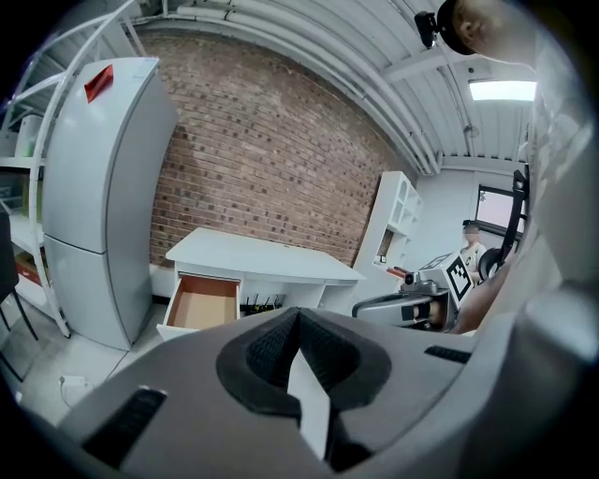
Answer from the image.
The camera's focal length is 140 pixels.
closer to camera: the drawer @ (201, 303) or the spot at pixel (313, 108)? drawer @ (201, 303)
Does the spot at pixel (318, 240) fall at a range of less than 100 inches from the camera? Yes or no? Yes
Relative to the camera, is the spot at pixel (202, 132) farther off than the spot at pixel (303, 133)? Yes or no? No
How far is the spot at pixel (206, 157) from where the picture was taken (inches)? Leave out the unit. 33.4
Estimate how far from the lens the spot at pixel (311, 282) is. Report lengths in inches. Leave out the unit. 31.5
